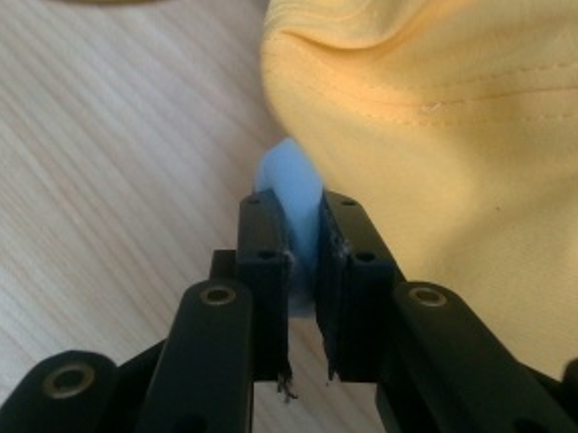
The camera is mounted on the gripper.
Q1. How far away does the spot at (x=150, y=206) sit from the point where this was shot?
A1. 16.3 cm

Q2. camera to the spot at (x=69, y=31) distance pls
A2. 17.6 cm

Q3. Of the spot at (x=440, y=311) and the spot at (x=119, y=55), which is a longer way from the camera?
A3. the spot at (x=119, y=55)

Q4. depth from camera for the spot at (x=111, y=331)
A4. 14.5 cm

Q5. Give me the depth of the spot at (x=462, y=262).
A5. 17.3 cm

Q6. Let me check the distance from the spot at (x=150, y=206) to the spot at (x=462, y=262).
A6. 12.1 cm

